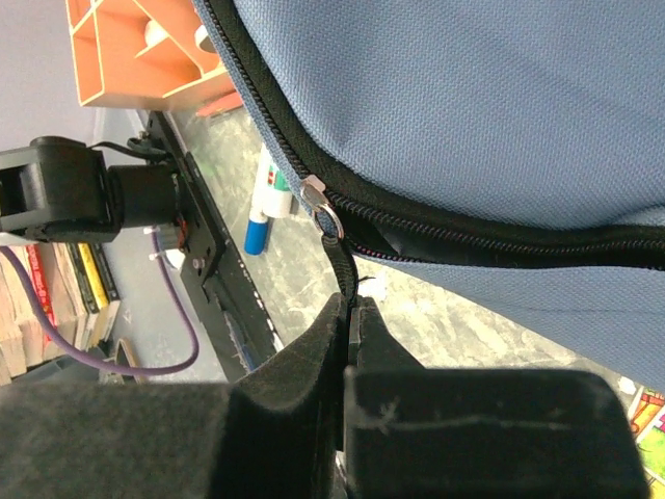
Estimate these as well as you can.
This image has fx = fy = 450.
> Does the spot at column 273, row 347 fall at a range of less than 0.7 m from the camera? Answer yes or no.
Yes.
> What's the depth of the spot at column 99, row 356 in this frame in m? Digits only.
0.877
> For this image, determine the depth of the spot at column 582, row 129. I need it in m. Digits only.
0.106
